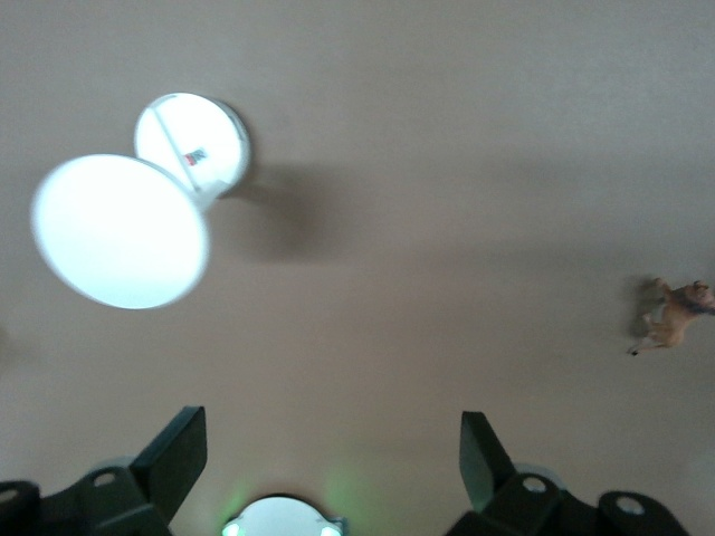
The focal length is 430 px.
| the spot at (152, 117) distance to camera | 47.1cm |
| the spot at (187, 25) camera depth | 47.1cm |
| camera range to the spot at (288, 312) | 58.5cm |
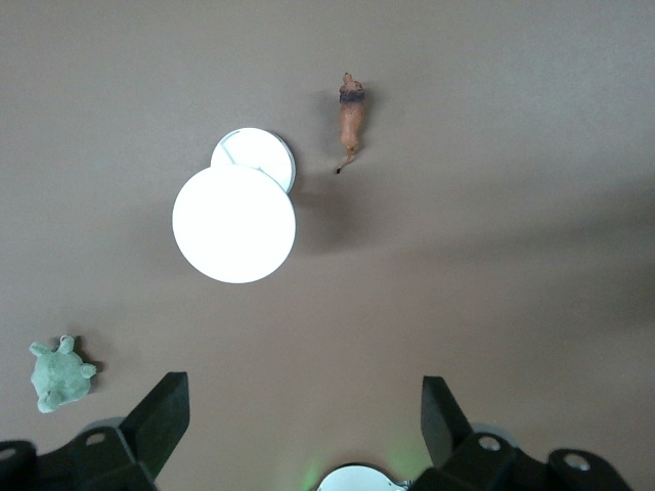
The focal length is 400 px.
| the spot at (202, 161) distance to camera | 60.0cm |
| the spot at (157, 433) camera depth | 12.4cm |
| camera range to the spot at (56, 371) | 65.0cm |
